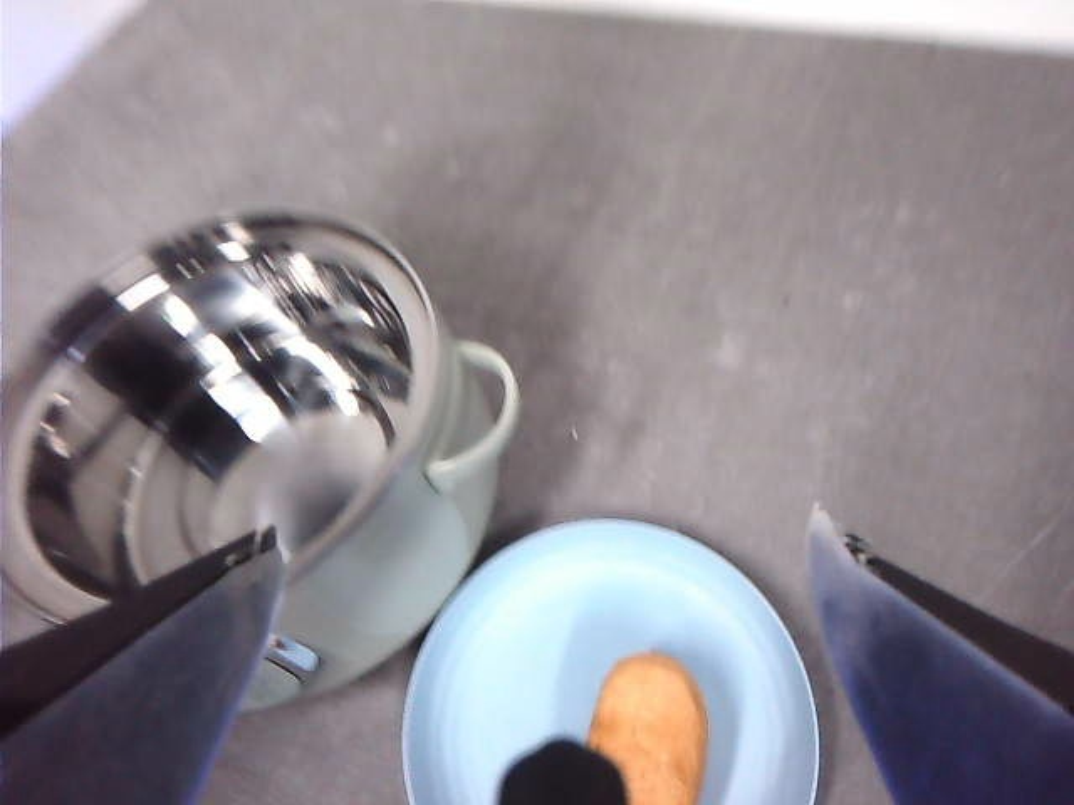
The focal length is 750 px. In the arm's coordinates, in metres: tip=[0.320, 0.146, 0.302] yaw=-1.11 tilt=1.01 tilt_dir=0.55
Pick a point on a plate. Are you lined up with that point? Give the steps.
Plate: pixel (516, 658)
Where the gripper would land, going straight down: below the image
Error right in the image: about -0.056 m
Error up in the image: about 0.071 m
Image right, in the arm's axes = (cos(yaw), sin(yaw)) = (cos(-1.11), sin(-1.11)) = (0.445, -0.896)
Image up, in the arm's axes = (-sin(yaw), cos(yaw)) = (0.896, 0.445)
Move = error right * image right + error up * image up = -0.056 * (0.445, -0.896) + 0.071 * (0.896, 0.445) = (0.039, 0.082) m
Goal = tip + move = (0.320, 0.146) + (0.039, 0.082) = (0.359, 0.228) m
Distance to move = sqrt(0.039^2 + 0.082^2) = 0.091 m
Lined up (within 0.02 m)? 0.091 >= 0.02, so no
